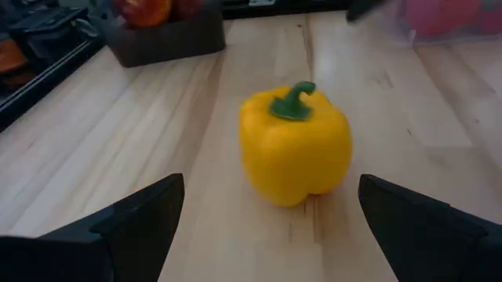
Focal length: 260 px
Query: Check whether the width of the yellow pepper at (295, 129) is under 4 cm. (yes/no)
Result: no
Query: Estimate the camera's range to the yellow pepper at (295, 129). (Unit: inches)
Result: I'd say 5.8 in.
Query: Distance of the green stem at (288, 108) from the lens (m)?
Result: That's 0.158 m.
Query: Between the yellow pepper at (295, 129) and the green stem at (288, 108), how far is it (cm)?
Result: The distance is about 1.8 cm.
